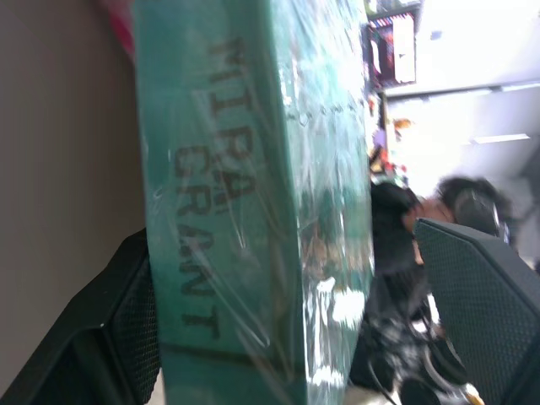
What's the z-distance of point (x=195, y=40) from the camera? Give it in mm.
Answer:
64 millimetres.
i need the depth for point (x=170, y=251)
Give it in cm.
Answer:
6.7 centimetres.
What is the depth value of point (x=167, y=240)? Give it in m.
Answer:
0.067 metres.
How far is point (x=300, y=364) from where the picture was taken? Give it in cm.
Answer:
6.3 centimetres.
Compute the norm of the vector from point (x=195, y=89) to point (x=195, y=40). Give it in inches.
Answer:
0.4 inches.
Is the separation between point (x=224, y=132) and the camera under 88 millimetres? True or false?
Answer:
True.
